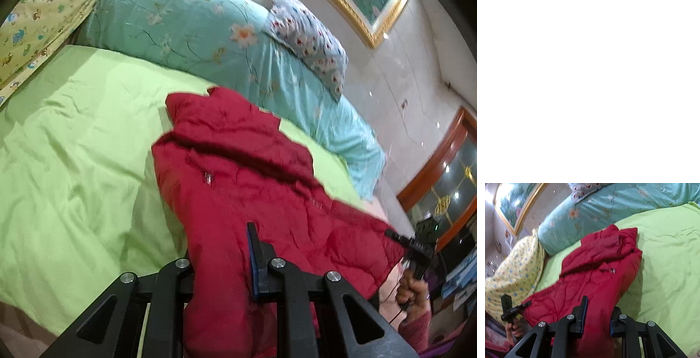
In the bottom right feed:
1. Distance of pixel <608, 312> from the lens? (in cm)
8.6 cm.
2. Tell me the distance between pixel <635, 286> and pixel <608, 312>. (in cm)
18.4 cm.
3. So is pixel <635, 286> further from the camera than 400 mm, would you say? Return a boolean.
False
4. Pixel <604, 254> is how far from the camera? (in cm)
38.0 cm.
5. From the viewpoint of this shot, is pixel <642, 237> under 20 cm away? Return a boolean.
False
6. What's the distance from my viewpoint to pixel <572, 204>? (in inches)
23.1 in.
